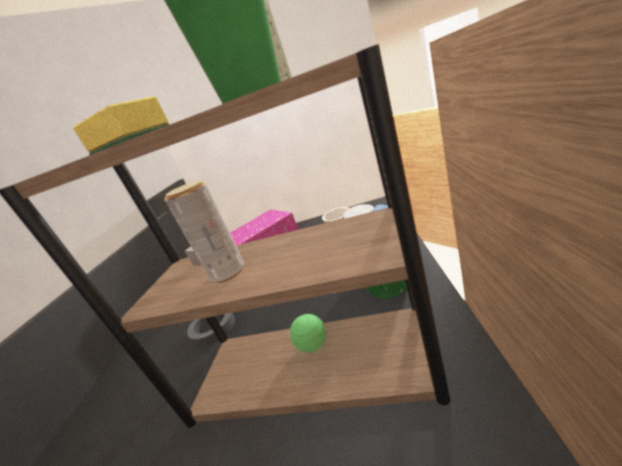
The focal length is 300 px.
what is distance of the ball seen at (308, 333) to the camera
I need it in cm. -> about 48.9 centimeters
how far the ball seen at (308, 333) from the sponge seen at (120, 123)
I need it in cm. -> about 38.3 centimeters
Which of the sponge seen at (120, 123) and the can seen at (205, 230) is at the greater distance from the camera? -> the can
